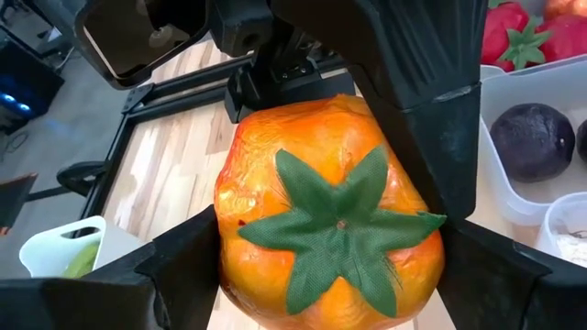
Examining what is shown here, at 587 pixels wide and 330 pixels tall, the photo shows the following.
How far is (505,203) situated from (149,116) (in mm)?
549

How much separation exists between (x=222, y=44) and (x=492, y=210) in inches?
10.86

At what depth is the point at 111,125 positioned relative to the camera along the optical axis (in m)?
2.249

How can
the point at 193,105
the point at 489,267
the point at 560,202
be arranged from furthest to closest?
the point at 193,105
the point at 560,202
the point at 489,267

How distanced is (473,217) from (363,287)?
25.1 cm

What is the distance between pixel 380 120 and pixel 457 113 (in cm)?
1.7

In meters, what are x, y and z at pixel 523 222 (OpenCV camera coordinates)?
(0.191, 0.046, 0.248)

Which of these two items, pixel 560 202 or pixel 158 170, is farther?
pixel 158 170

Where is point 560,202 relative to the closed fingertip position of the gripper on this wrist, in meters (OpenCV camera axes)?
(0.162, 0.003, 0.082)

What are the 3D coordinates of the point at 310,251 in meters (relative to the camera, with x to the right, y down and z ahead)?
(0.003, 0.020, 0.073)

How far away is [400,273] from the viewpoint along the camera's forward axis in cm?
7.3

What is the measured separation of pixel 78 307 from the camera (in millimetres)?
41

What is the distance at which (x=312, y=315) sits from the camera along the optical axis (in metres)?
0.071

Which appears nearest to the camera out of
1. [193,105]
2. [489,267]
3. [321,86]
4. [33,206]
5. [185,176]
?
[489,267]

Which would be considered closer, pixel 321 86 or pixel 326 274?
pixel 326 274

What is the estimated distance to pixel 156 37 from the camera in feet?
0.343

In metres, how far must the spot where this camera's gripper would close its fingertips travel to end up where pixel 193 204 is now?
0.335

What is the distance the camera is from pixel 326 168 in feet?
0.238

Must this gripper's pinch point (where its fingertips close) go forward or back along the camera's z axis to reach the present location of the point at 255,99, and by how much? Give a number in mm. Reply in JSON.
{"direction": "forward", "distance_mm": 25}

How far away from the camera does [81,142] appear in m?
2.294

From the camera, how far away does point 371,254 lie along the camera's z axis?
7.3 cm

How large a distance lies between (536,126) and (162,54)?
274mm

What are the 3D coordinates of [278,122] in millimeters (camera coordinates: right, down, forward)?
(-5, -12, 81)

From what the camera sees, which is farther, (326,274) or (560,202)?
(560,202)

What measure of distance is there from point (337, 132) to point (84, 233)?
0.418 metres

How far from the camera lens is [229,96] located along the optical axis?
0.161 meters

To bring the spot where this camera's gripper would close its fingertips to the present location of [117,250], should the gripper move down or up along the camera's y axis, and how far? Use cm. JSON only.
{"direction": "down", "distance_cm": 7.5}
